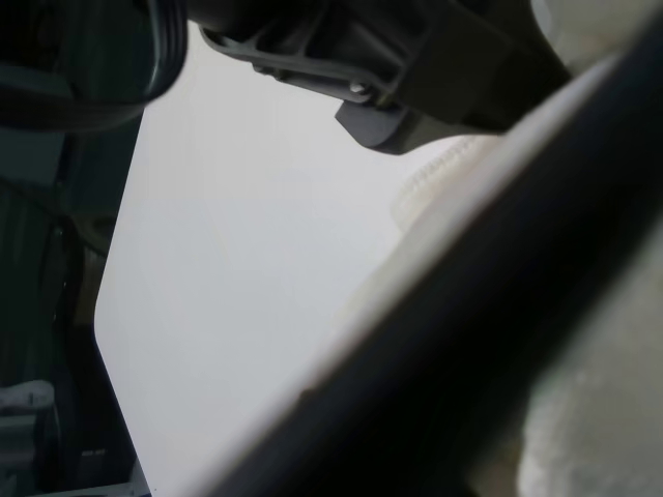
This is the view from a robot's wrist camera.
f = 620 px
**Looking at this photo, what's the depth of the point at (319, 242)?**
About 31 cm.

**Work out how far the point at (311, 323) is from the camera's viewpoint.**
About 31 cm.

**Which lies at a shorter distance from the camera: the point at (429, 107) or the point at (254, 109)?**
The point at (429, 107).

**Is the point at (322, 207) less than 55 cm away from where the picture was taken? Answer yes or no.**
Yes.

